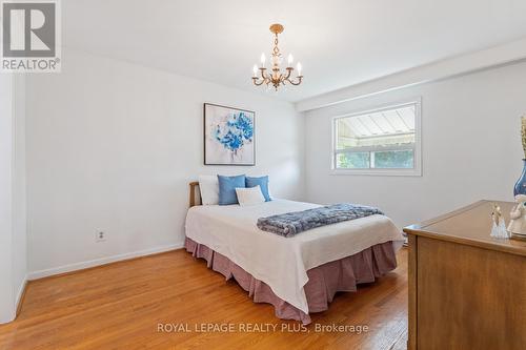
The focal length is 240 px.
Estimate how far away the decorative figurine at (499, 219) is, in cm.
100.3
